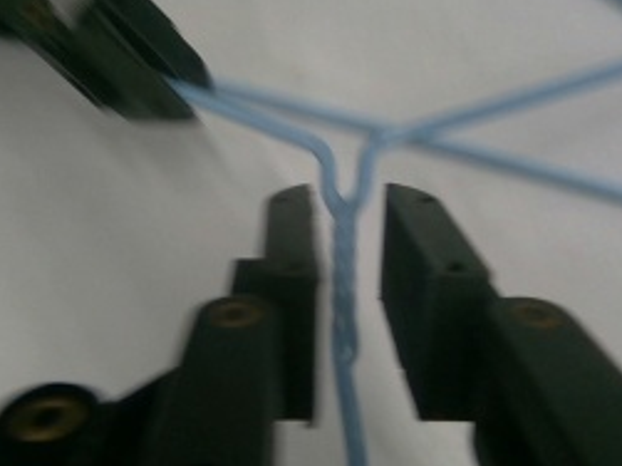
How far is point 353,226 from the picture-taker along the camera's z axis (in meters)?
0.174

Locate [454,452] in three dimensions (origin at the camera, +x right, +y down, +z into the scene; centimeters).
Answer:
(4.3, 6.6, 16.6)

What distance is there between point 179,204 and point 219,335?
12.0cm

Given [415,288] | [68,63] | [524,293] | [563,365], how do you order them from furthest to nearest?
[524,293]
[68,63]
[415,288]
[563,365]

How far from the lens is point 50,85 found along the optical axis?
18.8cm

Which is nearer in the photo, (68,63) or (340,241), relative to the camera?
(68,63)

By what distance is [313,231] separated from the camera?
90 mm

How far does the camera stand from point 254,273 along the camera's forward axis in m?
0.079

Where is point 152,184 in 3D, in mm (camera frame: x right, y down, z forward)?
(-54, -17, 182)

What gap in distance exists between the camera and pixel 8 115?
0.617 feet

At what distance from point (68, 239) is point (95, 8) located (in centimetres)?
8.1

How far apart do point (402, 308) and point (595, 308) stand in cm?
10.7

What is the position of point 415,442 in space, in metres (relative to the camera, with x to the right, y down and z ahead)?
(0.032, 0.064, 0.168)

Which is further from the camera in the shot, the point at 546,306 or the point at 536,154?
the point at 536,154

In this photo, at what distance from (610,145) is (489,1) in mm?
62

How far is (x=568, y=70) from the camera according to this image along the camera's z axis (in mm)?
175

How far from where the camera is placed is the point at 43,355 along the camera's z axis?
0.180 meters

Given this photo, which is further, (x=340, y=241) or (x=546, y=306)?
(x=340, y=241)

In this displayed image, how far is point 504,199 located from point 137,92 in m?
0.115

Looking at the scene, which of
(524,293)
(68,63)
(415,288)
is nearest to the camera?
(415,288)

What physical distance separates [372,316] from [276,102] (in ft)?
0.254

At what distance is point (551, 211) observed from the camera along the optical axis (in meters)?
0.171

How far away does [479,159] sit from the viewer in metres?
0.174
